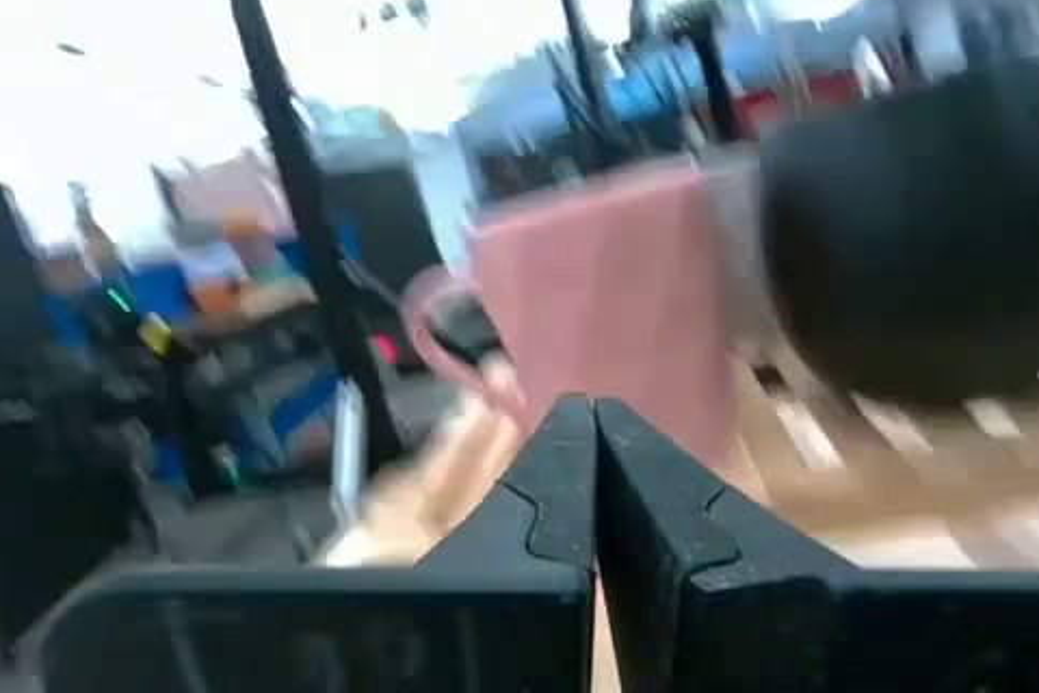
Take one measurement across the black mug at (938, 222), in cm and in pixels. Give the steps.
Physical span ~ 10.1 cm
Endpoints: (900, 93), (988, 392)
Span in the image = sqrt((988 - 900)**2 + (392 - 93)**2) = 312 px
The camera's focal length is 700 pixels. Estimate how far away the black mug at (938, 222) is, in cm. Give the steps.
Depth = focal length * physical span / span in the image = 700 * 10.1 / 312 = 22.7 cm
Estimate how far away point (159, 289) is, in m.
2.589
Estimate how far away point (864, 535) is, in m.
0.212
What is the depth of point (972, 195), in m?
0.209
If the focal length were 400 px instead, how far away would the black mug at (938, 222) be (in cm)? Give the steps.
Depth = focal length * physical span / span in the image = 400 * 10.1 / 312 = 12.9 cm
